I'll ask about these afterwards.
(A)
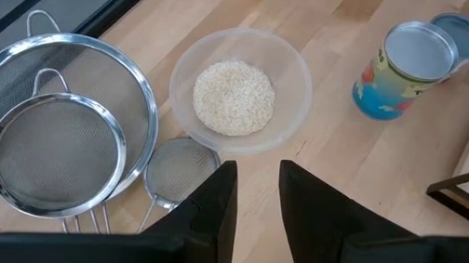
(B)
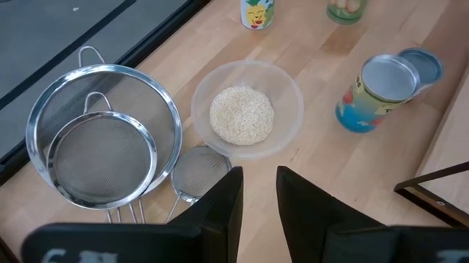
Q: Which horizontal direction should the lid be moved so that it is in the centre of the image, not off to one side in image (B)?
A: left
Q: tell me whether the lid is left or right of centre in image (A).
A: right
